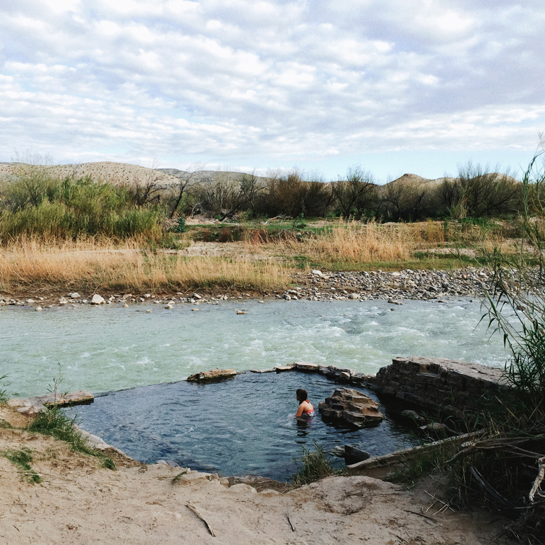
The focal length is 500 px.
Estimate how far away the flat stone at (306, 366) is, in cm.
773.0
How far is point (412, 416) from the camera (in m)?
5.996
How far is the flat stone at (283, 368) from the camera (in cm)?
777.7
